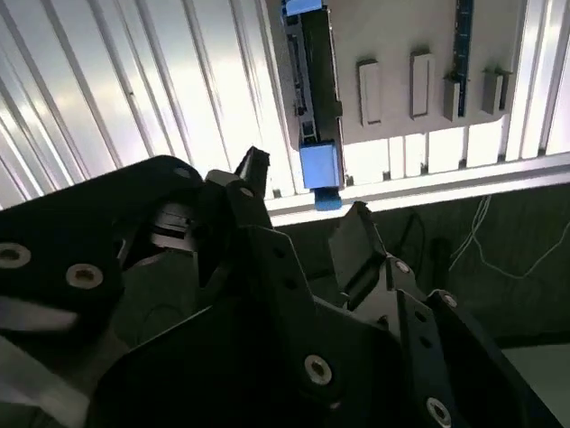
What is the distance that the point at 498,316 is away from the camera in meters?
1.67

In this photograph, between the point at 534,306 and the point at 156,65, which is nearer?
the point at 156,65

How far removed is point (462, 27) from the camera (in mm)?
289

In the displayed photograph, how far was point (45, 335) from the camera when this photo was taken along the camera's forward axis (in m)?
0.06

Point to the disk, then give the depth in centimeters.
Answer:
(313, 88), 18.6 centimeters

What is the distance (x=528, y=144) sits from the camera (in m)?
0.36

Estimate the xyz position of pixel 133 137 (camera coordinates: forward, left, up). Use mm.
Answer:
(363, 154, 78)

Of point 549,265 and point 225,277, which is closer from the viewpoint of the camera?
point 225,277

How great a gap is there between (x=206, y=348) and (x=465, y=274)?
167.2 cm

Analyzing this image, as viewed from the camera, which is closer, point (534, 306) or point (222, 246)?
point (222, 246)

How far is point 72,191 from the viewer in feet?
0.26

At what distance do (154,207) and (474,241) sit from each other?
1.57m

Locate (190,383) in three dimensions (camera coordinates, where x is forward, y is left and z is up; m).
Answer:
(0.062, 0.016, -0.030)

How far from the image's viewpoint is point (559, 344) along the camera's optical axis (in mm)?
1724

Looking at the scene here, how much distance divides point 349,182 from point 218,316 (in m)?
0.33

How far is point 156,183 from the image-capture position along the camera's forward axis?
9.8 centimetres

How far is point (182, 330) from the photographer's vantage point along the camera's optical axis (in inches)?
2.77

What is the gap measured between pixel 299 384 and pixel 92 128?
0.38 meters
